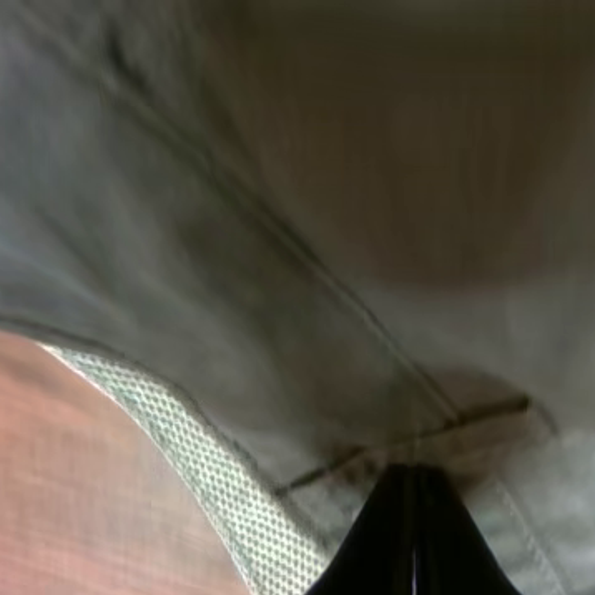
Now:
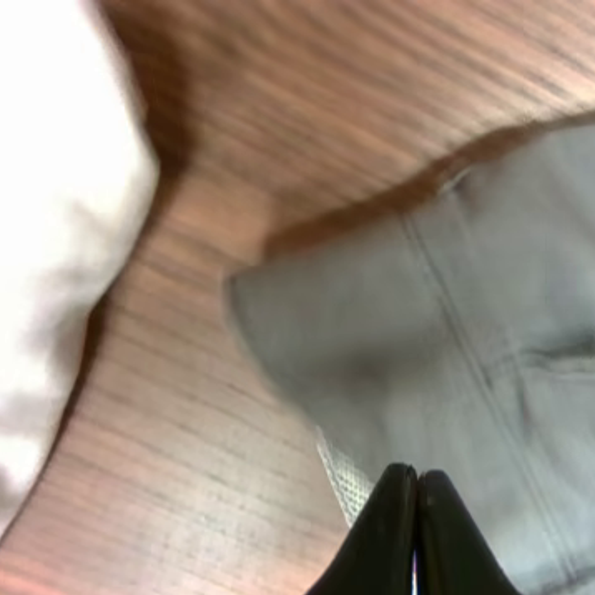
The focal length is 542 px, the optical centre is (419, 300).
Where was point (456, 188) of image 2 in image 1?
out of view
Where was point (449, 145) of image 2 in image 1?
out of view
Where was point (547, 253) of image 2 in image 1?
out of view
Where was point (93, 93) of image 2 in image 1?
out of view
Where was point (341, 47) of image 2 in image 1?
out of view
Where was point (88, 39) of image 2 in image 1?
out of view
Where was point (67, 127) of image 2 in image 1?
out of view
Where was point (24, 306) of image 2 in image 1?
out of view
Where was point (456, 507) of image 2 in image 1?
on the gripper
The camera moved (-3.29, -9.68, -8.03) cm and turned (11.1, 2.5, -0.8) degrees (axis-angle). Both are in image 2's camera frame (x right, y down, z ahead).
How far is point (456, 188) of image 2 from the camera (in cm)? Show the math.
Same point in image 1: out of view, so can't triangulate
Estimated depth ≈ 13.2 cm
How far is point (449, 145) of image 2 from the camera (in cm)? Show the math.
Same point in image 1: out of view, so can't triangulate
Estimated depth ≈ 13.0 cm
